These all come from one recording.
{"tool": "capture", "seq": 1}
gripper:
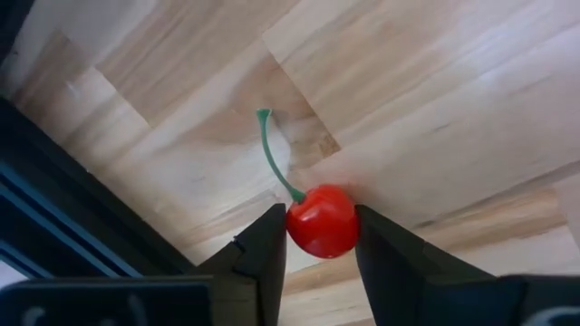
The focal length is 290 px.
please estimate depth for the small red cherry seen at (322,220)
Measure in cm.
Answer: around 9.8 cm
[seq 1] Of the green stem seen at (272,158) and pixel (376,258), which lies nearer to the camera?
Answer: pixel (376,258)
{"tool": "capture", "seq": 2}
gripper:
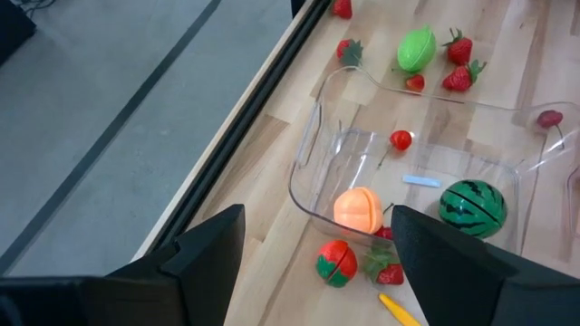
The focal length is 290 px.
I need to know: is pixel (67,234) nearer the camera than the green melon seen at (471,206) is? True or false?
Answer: false
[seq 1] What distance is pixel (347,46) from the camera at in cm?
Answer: around 8.6 cm
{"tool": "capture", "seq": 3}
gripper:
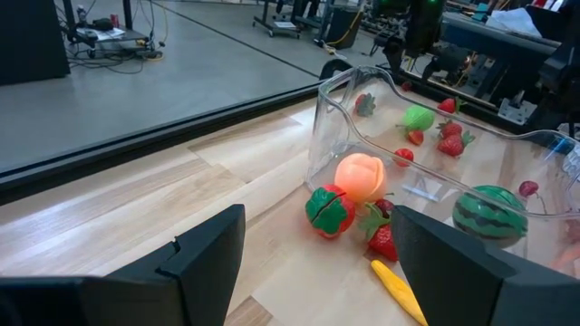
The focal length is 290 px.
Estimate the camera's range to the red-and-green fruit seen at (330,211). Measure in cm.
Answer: around 26.3 cm
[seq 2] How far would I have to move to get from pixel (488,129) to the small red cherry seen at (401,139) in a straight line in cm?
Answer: around 12.1 cm
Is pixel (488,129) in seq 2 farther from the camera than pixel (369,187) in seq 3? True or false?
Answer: true
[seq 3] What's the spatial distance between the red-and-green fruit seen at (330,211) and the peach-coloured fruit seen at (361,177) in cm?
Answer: around 4.5 cm
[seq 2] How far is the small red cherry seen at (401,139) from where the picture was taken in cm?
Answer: around 36.8 cm
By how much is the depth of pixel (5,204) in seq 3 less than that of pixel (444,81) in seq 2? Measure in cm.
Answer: 15.2 cm
